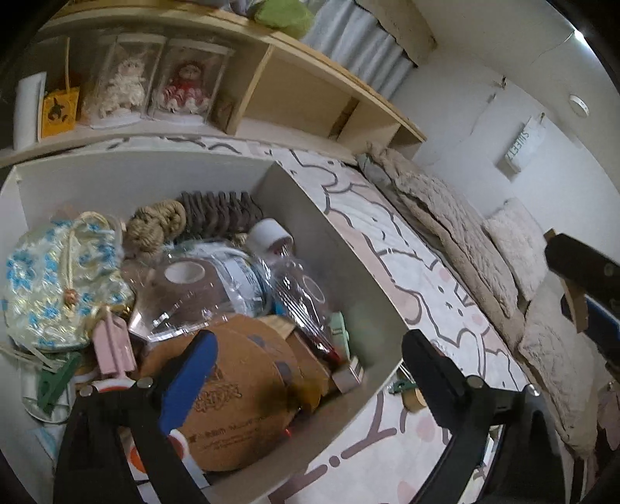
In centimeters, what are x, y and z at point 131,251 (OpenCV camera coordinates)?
(-15.1, -1.3, 16.5)

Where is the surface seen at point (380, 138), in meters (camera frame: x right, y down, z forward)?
(0.320, -0.557, 0.899)

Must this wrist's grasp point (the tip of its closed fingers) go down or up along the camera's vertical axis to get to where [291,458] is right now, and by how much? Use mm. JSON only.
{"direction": "down", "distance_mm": 70}

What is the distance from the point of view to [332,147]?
878 millimetres

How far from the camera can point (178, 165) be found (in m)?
0.199

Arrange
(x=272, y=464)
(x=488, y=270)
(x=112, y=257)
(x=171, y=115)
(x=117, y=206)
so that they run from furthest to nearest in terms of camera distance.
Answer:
(x=488, y=270)
(x=171, y=115)
(x=117, y=206)
(x=112, y=257)
(x=272, y=464)

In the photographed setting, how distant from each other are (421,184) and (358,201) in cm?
30.8

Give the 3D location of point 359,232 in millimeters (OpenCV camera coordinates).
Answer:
(120, -78, 540)

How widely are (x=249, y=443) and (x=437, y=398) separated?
0.115 meters

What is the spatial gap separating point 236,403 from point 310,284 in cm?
12.1

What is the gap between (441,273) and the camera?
2.089 feet

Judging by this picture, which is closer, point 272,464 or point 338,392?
point 272,464

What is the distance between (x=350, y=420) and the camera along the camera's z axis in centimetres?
11.4

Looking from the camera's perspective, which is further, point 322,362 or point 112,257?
point 322,362

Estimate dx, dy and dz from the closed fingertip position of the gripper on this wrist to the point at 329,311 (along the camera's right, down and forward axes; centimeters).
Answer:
(2.1, 0.7, 8.7)

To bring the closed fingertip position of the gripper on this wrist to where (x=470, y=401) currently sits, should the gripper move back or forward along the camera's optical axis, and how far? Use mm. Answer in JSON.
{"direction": "back", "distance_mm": 77}

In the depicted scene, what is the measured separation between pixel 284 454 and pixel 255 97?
2.969 feet

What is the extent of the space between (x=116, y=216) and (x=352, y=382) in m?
0.280

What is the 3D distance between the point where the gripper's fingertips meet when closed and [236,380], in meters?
0.057

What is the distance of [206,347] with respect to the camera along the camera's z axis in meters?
0.094

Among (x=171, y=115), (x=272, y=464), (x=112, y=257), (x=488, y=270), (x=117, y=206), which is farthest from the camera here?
(x=488, y=270)

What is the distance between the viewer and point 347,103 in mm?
904

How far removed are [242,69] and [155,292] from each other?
54.4 cm

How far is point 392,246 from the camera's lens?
58.6cm

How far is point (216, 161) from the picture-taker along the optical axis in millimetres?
226

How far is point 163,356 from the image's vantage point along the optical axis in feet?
0.379

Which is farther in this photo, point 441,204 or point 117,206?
point 441,204
